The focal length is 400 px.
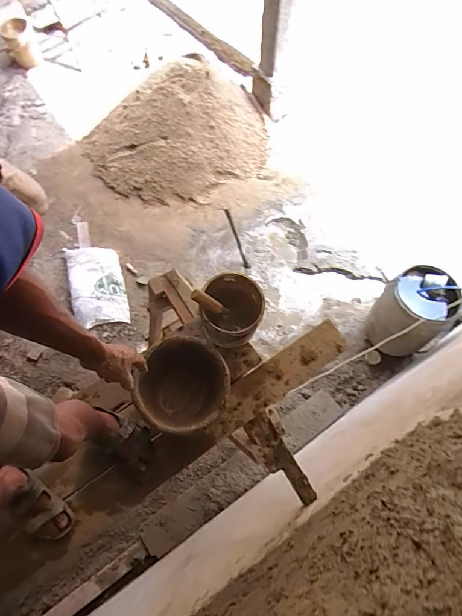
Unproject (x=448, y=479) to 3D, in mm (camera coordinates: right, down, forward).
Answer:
(362, 285, 660)

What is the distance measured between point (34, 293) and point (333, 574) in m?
0.627

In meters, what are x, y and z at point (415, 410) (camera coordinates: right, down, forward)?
(0.671, 0.374, 1.444)

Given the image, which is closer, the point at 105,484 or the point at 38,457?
the point at 38,457

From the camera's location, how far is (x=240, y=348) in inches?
48.55

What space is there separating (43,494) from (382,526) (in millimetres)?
865

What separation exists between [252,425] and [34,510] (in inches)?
24.84

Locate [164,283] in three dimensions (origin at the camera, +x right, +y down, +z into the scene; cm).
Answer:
(-22.4, -8.3, 134.6)

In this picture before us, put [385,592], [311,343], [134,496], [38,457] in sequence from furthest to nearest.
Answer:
[311,343], [134,496], [38,457], [385,592]

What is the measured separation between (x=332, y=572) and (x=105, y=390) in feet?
2.601

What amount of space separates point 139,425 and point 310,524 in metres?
0.536

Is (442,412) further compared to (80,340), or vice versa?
(442,412)

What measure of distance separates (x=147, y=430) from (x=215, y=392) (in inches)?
10.41

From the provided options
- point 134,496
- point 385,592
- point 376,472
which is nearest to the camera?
point 385,592

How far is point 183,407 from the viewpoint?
3.859 feet

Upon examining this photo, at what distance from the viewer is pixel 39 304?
1.672 feet

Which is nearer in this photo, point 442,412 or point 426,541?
point 426,541

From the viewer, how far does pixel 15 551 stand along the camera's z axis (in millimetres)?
1056

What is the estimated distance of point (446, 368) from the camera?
2210mm

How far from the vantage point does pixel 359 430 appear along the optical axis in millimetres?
1850

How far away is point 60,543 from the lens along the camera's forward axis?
1.061 m

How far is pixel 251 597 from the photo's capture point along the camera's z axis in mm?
817

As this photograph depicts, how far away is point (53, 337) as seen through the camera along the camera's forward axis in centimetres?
58.3
